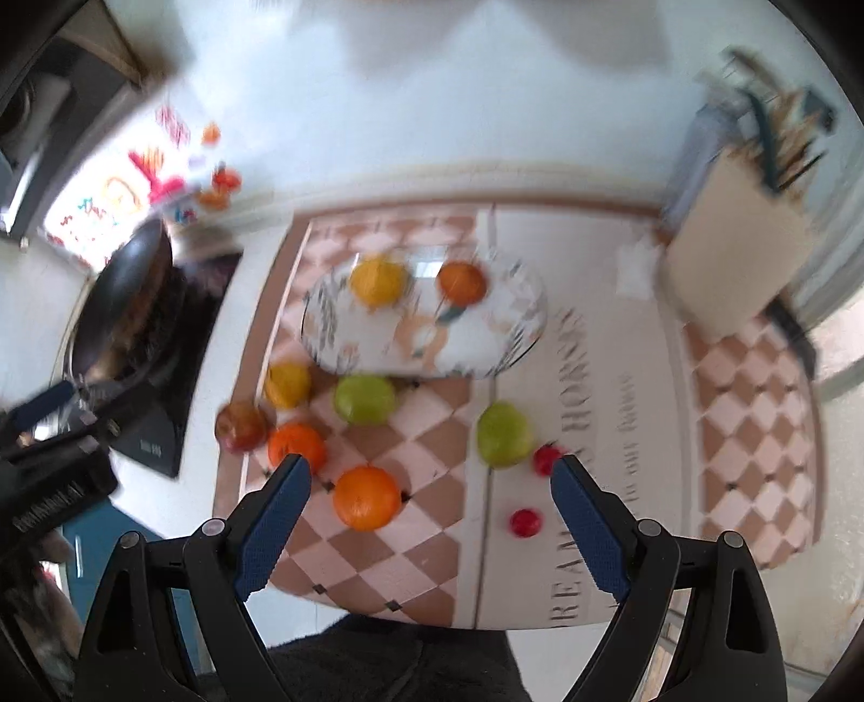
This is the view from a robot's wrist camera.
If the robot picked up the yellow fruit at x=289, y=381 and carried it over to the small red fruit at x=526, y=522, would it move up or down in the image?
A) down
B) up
A
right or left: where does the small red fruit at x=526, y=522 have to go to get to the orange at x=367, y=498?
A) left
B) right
A
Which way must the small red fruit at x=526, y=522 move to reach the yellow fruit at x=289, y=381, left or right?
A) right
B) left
B
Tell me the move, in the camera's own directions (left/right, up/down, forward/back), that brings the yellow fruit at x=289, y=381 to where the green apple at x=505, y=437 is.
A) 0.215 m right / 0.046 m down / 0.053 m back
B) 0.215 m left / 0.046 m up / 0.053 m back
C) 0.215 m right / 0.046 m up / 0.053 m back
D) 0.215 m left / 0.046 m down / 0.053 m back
A
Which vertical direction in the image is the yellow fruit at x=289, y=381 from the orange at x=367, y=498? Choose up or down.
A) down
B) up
B
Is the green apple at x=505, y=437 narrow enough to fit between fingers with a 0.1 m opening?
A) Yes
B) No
A
